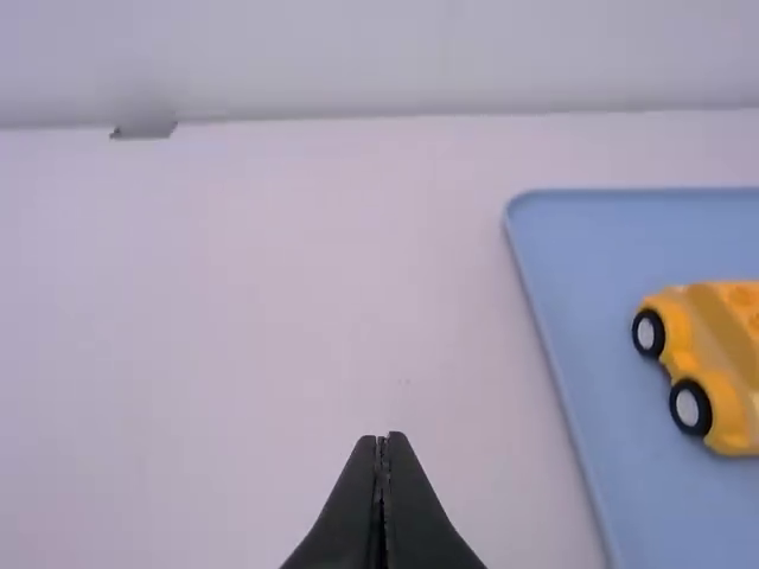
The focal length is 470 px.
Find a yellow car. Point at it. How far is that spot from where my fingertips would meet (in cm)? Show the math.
Where the fingertips would meet: at (384, 460), depth ≈ 9.5 cm
Yellow car: at (700, 328), depth ≈ 24.2 cm
Forward = object depth − fingertip depth = 24.2 − 9.5 = 14.7 cm
Right of the fingertips ≈ 16.7 cm
Down from the fingertips ≈ -1.4 cm
Total distance = √(forward² + right² + down²) = √(14.7² + 16.7² + (-1.4)²) = 22.3 cm
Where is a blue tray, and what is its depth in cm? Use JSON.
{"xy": [676, 504], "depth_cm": 21.5}
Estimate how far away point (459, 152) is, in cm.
45.4
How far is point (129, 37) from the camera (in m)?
0.471
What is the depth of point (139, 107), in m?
0.519
